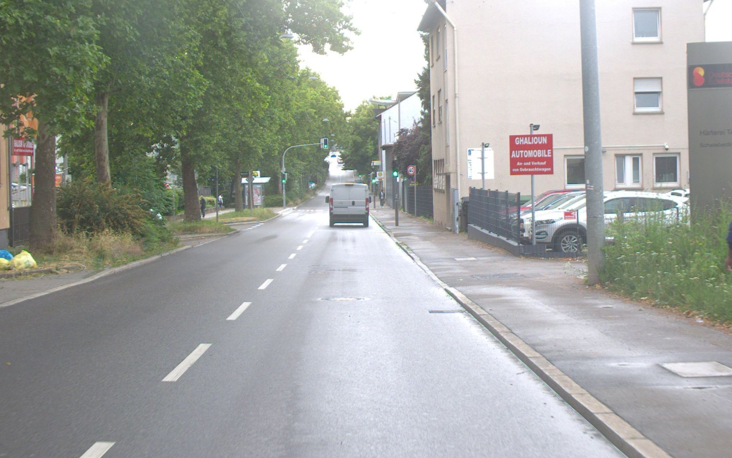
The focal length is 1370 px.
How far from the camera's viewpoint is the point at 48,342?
584 inches

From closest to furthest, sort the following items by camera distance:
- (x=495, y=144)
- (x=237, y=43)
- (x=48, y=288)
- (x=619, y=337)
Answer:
1. (x=619, y=337)
2. (x=48, y=288)
3. (x=495, y=144)
4. (x=237, y=43)

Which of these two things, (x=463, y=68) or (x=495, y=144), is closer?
(x=495, y=144)

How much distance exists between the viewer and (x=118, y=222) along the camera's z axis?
3429cm

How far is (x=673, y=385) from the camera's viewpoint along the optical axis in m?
10.9

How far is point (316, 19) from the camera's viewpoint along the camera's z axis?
60.0 m

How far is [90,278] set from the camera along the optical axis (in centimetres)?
2602

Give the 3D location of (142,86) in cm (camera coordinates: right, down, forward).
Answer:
(-651, -412, 3980)

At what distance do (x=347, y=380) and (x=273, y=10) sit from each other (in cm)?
4708

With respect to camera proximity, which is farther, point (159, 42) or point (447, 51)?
point (447, 51)

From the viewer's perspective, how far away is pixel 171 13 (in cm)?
3156

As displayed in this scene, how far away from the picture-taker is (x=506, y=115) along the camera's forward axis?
55386 millimetres

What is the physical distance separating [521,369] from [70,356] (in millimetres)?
4580

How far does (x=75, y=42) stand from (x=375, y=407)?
1662 cm

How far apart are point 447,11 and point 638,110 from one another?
991 cm

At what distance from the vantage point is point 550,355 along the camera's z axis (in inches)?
518

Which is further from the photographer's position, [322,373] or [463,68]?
[463,68]

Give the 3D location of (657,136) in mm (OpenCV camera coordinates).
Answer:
(11810, -3707, 55424)

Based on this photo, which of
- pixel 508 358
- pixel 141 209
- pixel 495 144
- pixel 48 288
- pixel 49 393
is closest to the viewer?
pixel 49 393

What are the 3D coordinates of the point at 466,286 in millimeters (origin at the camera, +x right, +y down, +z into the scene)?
(1789, 1014, 24409)

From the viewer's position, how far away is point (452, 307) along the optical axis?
1987 cm

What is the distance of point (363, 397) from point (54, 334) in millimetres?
5957

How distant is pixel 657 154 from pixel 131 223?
2744 cm
